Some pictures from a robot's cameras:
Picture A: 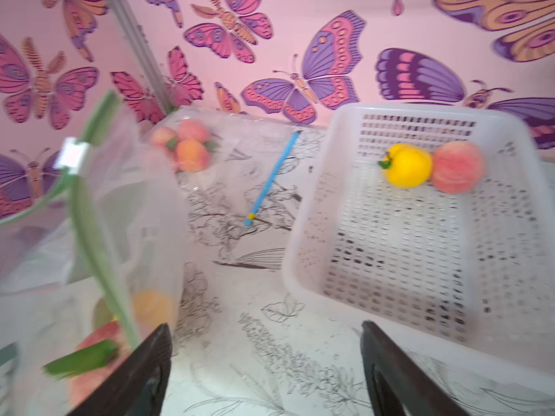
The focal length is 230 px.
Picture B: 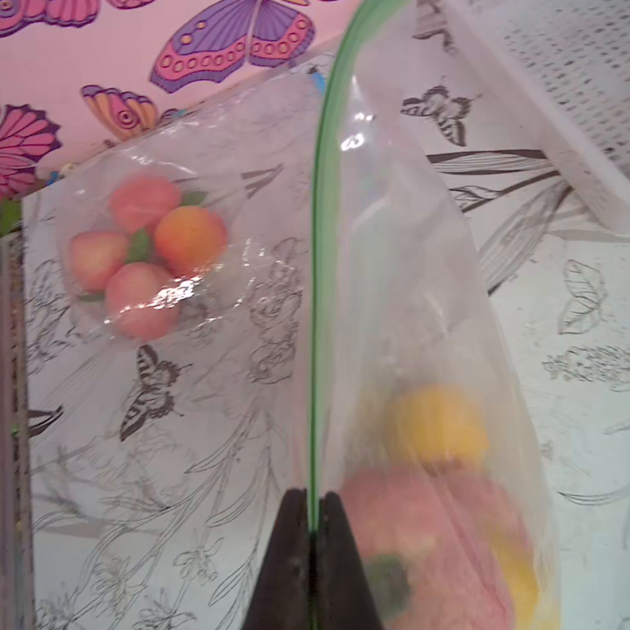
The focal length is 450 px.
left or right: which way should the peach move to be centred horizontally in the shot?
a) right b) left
a
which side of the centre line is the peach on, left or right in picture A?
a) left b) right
a
